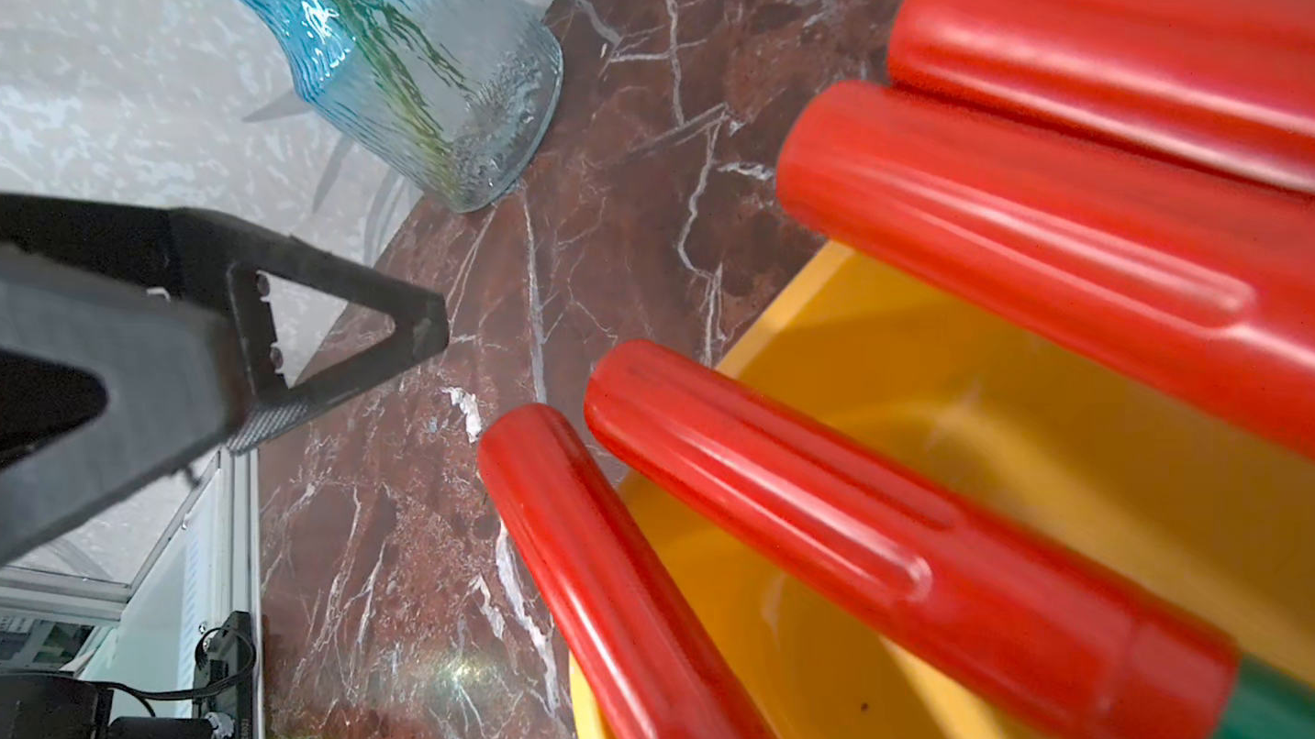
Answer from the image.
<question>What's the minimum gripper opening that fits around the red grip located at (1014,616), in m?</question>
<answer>about 0.024 meters</answer>
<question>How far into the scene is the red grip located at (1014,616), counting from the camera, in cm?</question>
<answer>about 8.9 centimeters</answer>
